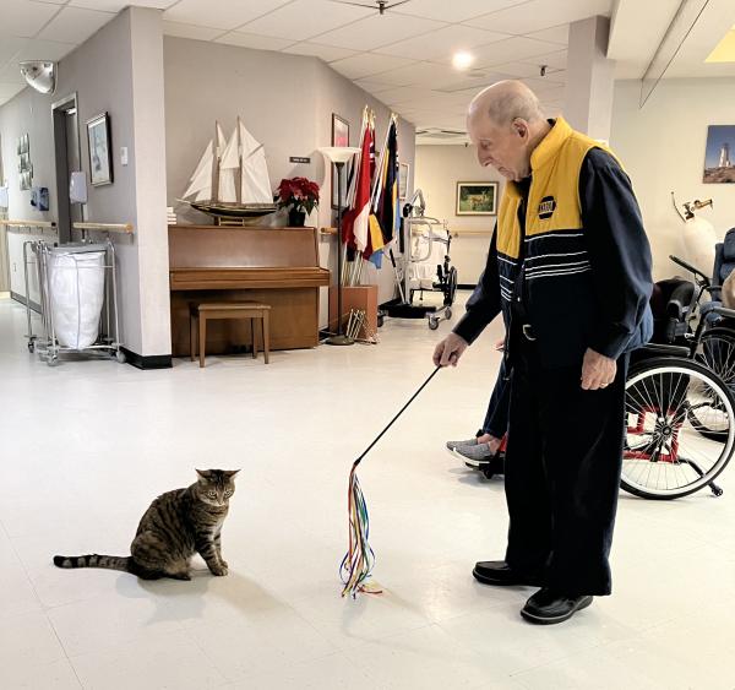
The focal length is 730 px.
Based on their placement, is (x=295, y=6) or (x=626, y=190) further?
(x=295, y=6)

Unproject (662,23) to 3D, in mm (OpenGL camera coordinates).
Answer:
(1933, 2106, -4797)

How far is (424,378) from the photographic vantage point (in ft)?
17.7

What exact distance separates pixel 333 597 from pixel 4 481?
1.72 m

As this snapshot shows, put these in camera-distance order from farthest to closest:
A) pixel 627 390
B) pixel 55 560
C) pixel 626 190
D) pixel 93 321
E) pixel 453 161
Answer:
1. pixel 453 161
2. pixel 93 321
3. pixel 627 390
4. pixel 55 560
5. pixel 626 190

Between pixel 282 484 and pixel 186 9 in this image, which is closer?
pixel 282 484

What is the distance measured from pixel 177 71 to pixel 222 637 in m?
5.40

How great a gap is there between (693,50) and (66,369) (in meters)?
5.34

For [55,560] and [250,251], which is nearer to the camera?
[55,560]

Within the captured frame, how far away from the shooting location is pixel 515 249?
6.59 ft

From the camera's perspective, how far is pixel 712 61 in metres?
6.07

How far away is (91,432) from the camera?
12.6 ft

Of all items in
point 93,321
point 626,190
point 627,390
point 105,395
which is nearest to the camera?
point 626,190

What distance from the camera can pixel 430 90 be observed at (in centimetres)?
848

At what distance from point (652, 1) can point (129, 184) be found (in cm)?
382

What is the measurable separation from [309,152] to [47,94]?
10.1 ft

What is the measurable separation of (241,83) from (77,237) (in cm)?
252

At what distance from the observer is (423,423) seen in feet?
13.5

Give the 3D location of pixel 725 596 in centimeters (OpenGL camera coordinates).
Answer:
(110, -77, -224)

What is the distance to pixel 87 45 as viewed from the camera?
20.5 ft

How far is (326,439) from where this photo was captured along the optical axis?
12.3ft

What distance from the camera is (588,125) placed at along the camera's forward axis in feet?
18.3

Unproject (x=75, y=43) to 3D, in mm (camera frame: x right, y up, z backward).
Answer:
(-2557, 2638, -6398)
